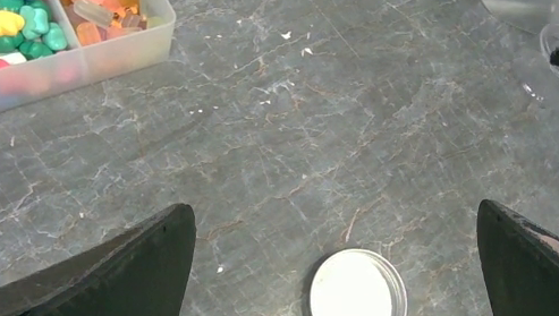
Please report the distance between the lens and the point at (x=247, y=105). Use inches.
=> 17.1in
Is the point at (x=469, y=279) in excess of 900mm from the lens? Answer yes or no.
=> no
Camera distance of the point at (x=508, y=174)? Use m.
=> 0.493m
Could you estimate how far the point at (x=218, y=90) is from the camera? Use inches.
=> 17.0in
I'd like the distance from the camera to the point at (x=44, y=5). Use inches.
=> 15.3in
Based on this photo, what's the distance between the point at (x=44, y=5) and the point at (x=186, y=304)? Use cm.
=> 24.8cm
